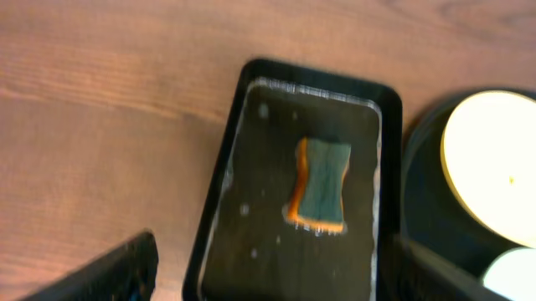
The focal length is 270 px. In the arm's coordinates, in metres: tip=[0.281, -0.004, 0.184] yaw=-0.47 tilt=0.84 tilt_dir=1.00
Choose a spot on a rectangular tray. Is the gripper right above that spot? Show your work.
Rectangular tray: at (261, 260)
Going straight down, the gripper lands at: (247, 254)
Offset right in the picture ≈ 0.014 m
Offset up in the picture ≈ -0.005 m
Picture right, in the arm's axes = (cos(yaw), sin(yaw)) = (cos(-0.47), sin(-0.47)) = (0.892, -0.453)
Picture up, in the arm's axes = (-sin(yaw), cos(yaw)) = (0.453, 0.892)
Move = offset right × picture right + offset up × picture up = 0.014 × (0.892, -0.453) + (-0.005) × (0.453, 0.892) = (0.010, -0.011) m
Target = tip + move = (0.281, -0.004) + (0.010, -0.011) = (0.291, -0.015) m
Length of the move = √(0.010² + (-0.011)²) = 0.015 m
Lined up (within 0.02 m)? 0.015 < 0.02, so yes
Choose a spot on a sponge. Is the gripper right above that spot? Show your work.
Sponge: at (315, 207)
Going straight down, the gripper lands at: (247, 254)
Offset right in the picture ≈ 0.069 m
Offset up in the picture ≈ 0.046 m
Picture right, in the arm's axes = (cos(yaw), sin(yaw)) = (cos(-0.47), sin(-0.47)) = (0.892, -0.453)
Picture up, in the arm's axes = (-sin(yaw), cos(yaw)) = (0.453, 0.892)
Move = offset right × picture right + offset up × picture up = 0.069 × (0.892, -0.453) + 0.046 × (0.453, 0.892) = (0.082, 0.010) m
Target = tip + move = (0.281, -0.004) + (0.082, 0.010) = (0.363, 0.006) m
Length of the move = √(0.082² + 0.010²) = 0.083 m
Lined up (within 0.02 m)? 0.083 ≥ 0.02, so no
